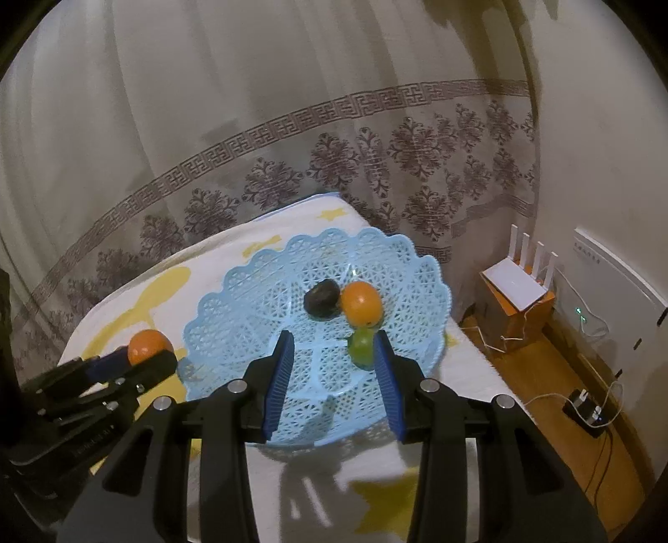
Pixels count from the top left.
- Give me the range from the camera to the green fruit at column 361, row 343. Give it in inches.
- It's 7.2 in away.
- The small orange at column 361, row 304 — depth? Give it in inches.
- Its depth is about 8.2 in.
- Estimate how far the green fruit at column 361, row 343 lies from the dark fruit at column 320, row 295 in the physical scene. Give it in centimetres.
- I'd say 7.0 cm.
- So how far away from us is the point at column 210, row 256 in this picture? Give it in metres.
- It's 0.453 m away.
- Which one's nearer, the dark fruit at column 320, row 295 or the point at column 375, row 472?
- The point at column 375, row 472.
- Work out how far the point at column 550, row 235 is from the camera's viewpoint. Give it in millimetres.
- 622 mm, roughly.
